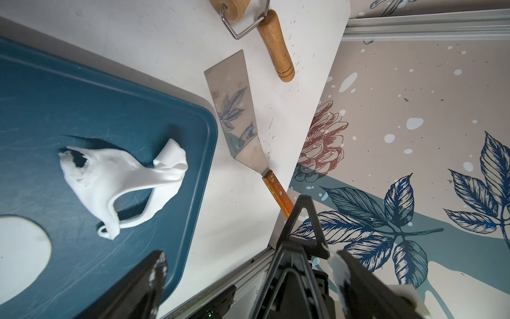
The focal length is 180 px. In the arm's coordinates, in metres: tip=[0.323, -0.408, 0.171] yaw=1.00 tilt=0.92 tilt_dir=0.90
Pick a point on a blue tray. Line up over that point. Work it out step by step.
Blue tray: pixel (66, 104)
Spot straight below the gripper: (133, 162)
Offset right in the image ≈ -0.023 m
Offset up in the image ≈ 0.055 m
Image right, in the arm's axes = (cos(yaw), sin(yaw)) = (cos(1.00), sin(1.00)) = (0.540, 0.841)
Image up, in the arm's axes = (-sin(yaw), cos(yaw)) = (-0.841, 0.540)
Move = offset right × image right + offset up × image up = -0.023 × (0.540, 0.841) + 0.055 × (-0.841, 0.540) = (-0.059, 0.010) m
Target = tip + move = (0.323, -0.408) + (-0.059, 0.010) = (0.264, -0.398) m
Distance to move = √((-0.059)² + 0.010²) = 0.060 m
Already lined up (within 0.02 m)? 0.060 ≥ 0.02, so no
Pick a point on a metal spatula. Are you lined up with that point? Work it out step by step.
Metal spatula: pixel (227, 75)
Spot straight below the gripper: (133, 162)
Offset right in the image ≈ 0.140 m
Offset up in the image ≈ 0.053 m
Image right, in the arm's axes = (cos(yaw), sin(yaw)) = (cos(1.00), sin(1.00)) = (0.540, 0.841)
Image up, in the arm's axes = (-sin(yaw), cos(yaw)) = (-0.841, 0.540)
Move = offset right × image right + offset up × image up = 0.140 × (0.540, 0.841) + 0.053 × (-0.841, 0.540) = (0.031, 0.146) m
Target = tip + move = (0.323, -0.408) + (0.031, 0.146) = (0.354, -0.262) m
Distance to move = √(0.031² + 0.146²) = 0.149 m
Lined up (within 0.02 m)? 0.149 ≥ 0.02, so no
